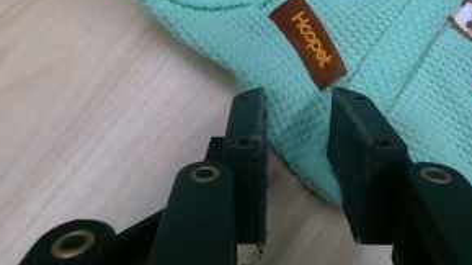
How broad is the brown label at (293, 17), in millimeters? 10
